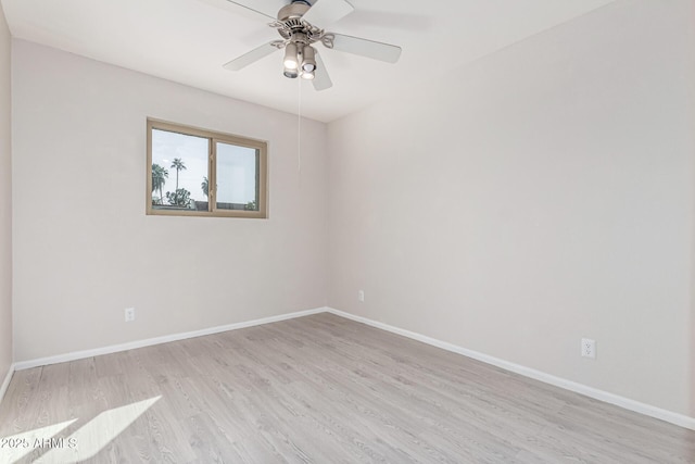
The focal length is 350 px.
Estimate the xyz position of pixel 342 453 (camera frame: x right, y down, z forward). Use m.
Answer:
(-0.02, 1.06, 1.69)

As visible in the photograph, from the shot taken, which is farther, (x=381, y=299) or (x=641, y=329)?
(x=381, y=299)

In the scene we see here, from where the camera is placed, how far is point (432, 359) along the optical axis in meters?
2.91

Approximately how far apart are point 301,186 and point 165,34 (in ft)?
6.94

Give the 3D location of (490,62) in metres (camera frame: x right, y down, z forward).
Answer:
(1.14, -1.35, 2.79)

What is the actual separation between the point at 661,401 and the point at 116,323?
12.8ft

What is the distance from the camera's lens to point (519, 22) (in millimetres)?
2357

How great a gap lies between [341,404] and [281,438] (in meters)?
0.46

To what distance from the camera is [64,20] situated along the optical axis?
234 cm

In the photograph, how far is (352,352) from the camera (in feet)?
10.0

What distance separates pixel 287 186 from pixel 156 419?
8.95 feet

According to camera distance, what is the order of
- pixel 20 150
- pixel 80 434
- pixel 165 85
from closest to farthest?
pixel 80 434, pixel 20 150, pixel 165 85

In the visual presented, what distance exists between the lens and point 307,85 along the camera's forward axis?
132 inches

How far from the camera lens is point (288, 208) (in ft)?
13.7

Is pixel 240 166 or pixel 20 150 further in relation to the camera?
pixel 240 166

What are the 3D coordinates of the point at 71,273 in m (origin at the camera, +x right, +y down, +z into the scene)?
(-2.19, 0.33, 2.78)

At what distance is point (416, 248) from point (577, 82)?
1794 mm

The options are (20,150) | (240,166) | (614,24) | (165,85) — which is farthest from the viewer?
(240,166)

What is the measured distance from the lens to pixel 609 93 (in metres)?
2.19

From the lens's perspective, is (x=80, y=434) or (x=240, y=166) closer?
(x=80, y=434)

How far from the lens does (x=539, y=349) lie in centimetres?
252

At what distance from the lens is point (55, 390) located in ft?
7.48

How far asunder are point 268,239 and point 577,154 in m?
3.00
